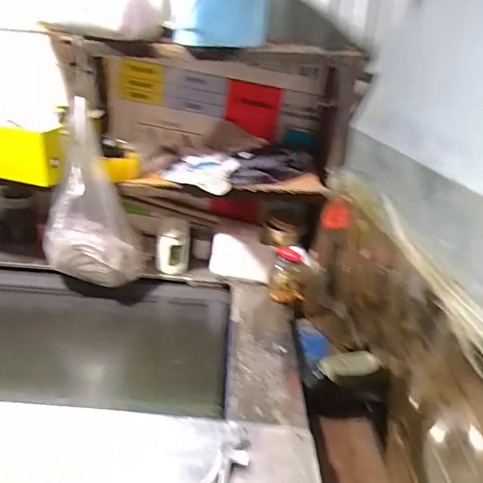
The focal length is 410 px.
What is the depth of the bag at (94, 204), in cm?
88.4
